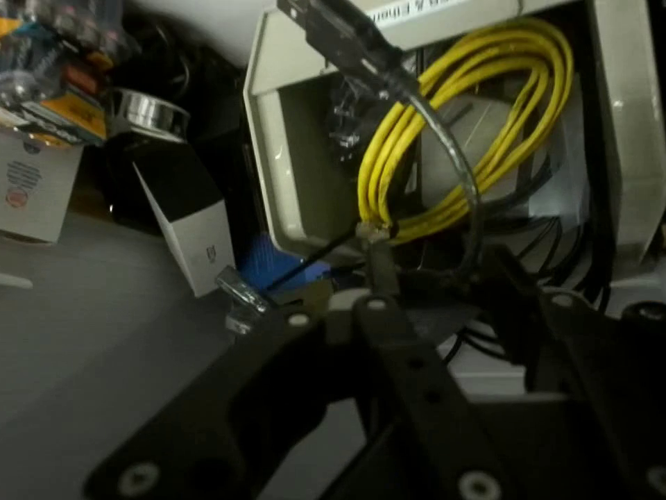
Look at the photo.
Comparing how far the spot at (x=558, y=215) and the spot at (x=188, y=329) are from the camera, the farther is the spot at (x=188, y=329).
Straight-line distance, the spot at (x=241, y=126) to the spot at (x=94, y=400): 251 millimeters.
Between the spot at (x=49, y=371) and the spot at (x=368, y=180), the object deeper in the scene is the spot at (x=49, y=371).
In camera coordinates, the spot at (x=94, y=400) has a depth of 425 millimeters.
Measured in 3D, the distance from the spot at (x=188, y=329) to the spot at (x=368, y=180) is 306 millimeters.
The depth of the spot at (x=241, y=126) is 379 millimeters.
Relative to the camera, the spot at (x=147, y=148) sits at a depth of 395 millimeters.
